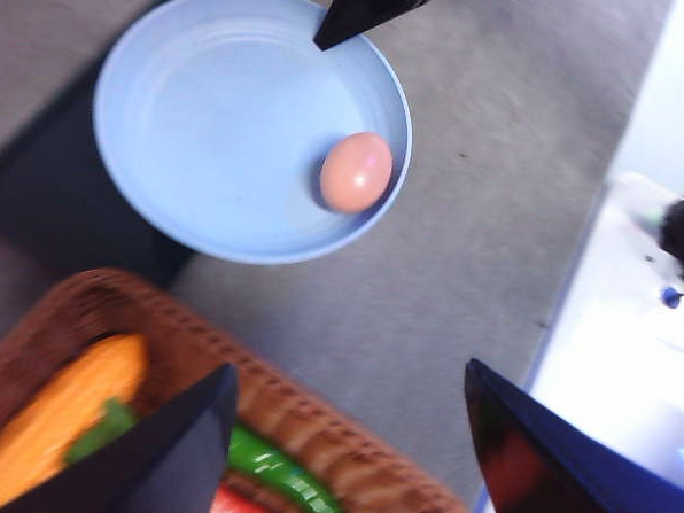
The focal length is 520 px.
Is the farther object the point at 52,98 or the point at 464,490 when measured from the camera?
the point at 52,98

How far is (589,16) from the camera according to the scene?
22.33 inches

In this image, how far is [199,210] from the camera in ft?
1.15

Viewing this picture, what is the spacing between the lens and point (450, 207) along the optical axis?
456 mm

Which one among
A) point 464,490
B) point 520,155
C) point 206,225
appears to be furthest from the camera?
point 520,155

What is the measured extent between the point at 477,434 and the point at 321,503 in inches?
9.60

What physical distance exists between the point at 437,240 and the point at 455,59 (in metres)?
0.20

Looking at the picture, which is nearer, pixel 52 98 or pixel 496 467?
pixel 496 467

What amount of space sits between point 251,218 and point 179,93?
101 millimetres

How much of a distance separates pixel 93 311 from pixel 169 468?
0.28 metres

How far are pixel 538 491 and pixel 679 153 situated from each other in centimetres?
54.7

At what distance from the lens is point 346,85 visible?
1.266 ft

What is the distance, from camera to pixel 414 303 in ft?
1.38

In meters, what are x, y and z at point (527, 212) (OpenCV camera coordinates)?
(0.167, -0.039, 0.465)

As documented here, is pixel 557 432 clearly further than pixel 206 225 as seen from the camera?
No

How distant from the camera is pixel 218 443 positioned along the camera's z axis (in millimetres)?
111

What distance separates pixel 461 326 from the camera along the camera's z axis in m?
0.42

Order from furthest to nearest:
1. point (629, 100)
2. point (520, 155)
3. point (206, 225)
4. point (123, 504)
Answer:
1. point (629, 100)
2. point (520, 155)
3. point (206, 225)
4. point (123, 504)

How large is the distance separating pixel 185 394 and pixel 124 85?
0.973 feet

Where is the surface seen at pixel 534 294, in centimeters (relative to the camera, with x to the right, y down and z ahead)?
(16.3, 3.2, 43.8)

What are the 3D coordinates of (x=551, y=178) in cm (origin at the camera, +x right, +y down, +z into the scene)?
(19.6, -7.3, 48.3)

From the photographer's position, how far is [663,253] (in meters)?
0.47

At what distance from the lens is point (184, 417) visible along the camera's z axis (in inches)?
3.85
